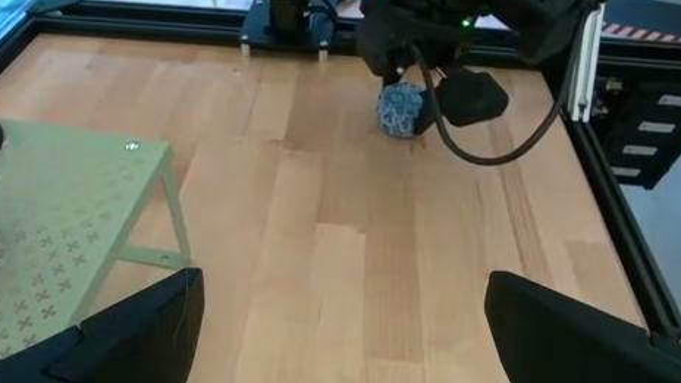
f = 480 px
### What distance separates the spot at [355, 9] from the camera?
750 millimeters

### How far into the scene is the spot at [207, 60], counting from the camera?
641 millimeters

### How far is it from the spot at [452, 118] over to the spot at [121, 176]?
297 millimeters

### 100 millimeters — is the spot at [103, 329] closer than that to the camera? Reply YES or NO.
YES

### Report the point-to-point distance between the spot at [298, 304] and the spot at [489, 69].
456 millimeters

### The spot at [298, 304] — depth?
395 millimeters

### What depth does the camera see the spot at [452, 118] at?
454 millimeters

